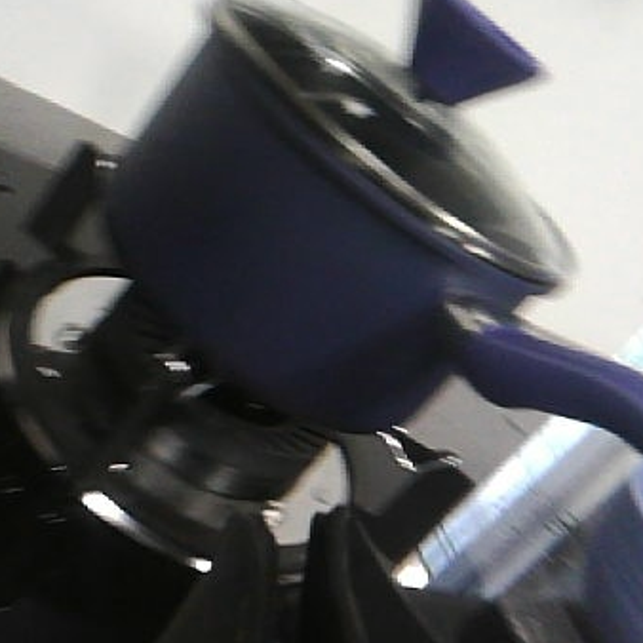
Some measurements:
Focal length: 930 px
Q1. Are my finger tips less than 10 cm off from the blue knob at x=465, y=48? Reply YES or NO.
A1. NO

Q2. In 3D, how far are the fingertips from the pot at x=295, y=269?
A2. 17.9 cm

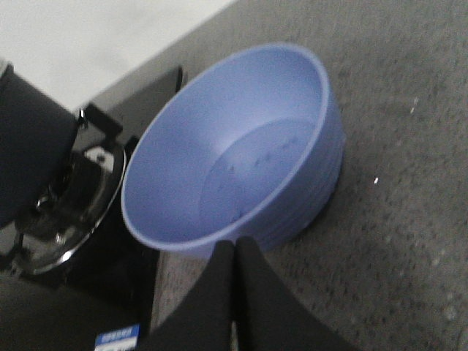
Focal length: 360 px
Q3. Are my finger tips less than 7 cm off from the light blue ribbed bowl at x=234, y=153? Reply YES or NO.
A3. NO

